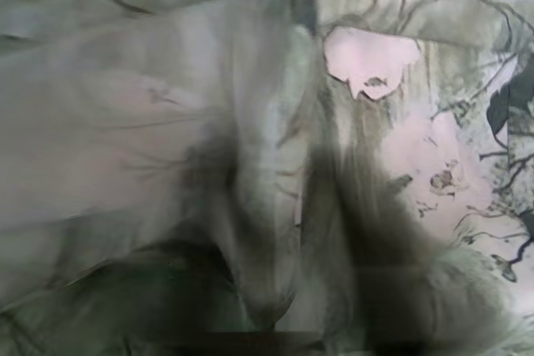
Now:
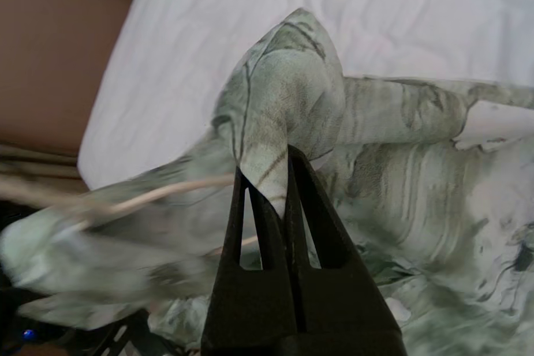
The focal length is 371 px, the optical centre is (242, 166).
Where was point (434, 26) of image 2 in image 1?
out of view
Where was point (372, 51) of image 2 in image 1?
out of view
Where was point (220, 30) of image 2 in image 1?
out of view
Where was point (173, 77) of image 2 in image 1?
out of view
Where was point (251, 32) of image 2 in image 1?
out of view
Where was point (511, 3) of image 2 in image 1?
out of view
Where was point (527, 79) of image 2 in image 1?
out of view
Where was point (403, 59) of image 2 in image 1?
out of view
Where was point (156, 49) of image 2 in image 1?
out of view
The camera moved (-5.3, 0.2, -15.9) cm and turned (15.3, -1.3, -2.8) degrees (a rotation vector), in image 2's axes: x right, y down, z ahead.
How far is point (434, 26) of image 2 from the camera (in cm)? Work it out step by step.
In image 1: out of view, so can't triangulate
Depth ≈ 36.2 cm
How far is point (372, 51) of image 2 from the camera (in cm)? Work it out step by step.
In image 1: out of view, so can't triangulate
Depth ≈ 40.5 cm
